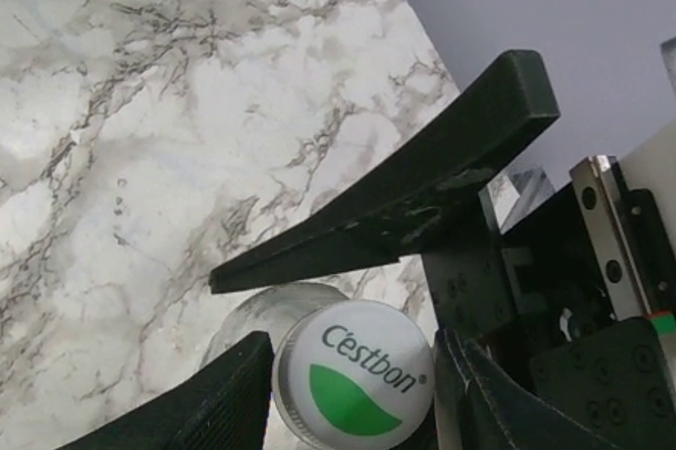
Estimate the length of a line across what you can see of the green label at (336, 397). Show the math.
Actual size ≈ 1.9 cm
Endpoints: (309, 376), (380, 433)
Apparent size = sqrt((380 - 309)^2 + (433 - 376)^2) = 91 px
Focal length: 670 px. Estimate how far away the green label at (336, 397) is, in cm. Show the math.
Depth = focal length * actual size / apparent size = 670 * 1.9 / 91 = 14.0 cm
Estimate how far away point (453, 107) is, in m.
0.181
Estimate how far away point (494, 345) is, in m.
0.213
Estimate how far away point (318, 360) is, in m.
0.133
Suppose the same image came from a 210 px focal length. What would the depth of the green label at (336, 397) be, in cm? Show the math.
Depth = focal length * actual size / apparent size = 210 * 1.9 / 91 = 4.4 cm
